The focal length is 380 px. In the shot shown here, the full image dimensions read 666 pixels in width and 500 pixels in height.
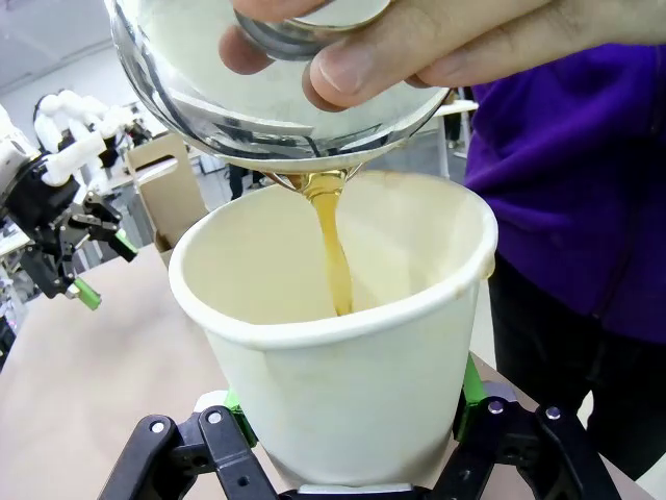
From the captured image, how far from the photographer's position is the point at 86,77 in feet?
14.931

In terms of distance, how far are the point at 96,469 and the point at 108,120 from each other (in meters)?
2.087

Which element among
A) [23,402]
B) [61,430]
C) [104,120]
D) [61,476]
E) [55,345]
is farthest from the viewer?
[104,120]

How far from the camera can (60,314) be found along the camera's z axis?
0.566 meters

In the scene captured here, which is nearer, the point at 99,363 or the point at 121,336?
the point at 99,363

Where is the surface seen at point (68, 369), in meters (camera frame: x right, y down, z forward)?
(-0.364, 0.152, 0.415)

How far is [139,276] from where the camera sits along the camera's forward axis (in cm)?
63.0

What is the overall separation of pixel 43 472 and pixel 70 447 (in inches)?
1.84

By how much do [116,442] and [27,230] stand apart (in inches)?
9.71

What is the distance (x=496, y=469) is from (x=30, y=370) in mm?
608

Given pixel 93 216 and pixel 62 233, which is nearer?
pixel 62 233

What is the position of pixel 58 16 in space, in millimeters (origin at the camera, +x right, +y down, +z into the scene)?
(-3038, -2675, 2729)

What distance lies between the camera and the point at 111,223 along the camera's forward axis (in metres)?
0.423

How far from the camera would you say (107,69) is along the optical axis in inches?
183.60

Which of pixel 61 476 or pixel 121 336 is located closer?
pixel 61 476

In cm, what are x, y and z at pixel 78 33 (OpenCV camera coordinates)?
(-339.3, -298.5, 356.5)

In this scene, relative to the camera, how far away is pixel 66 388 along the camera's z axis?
38.0cm

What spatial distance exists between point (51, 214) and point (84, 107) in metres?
1.985

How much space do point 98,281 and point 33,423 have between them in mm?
381

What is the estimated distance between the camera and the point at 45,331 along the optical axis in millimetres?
518

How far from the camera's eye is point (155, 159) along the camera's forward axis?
1.603 ft

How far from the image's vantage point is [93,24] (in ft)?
11.495

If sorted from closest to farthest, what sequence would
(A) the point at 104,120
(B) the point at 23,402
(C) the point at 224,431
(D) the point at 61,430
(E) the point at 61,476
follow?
(C) the point at 224,431 < (E) the point at 61,476 < (D) the point at 61,430 < (B) the point at 23,402 < (A) the point at 104,120
